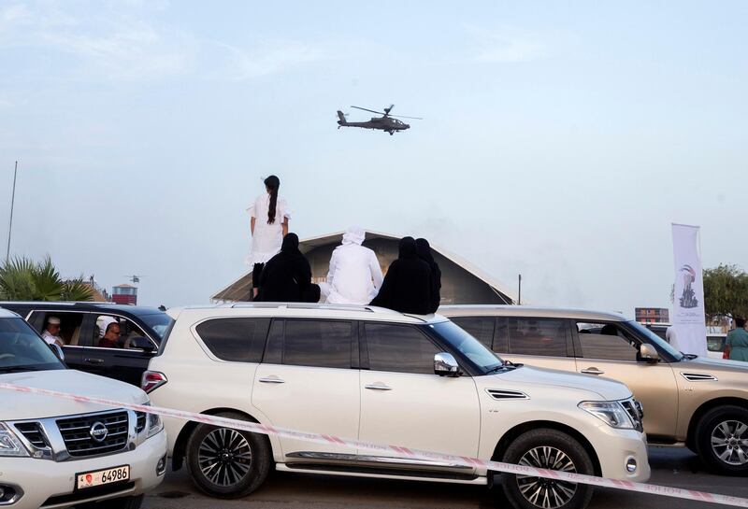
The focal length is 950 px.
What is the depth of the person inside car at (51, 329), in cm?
1218.0
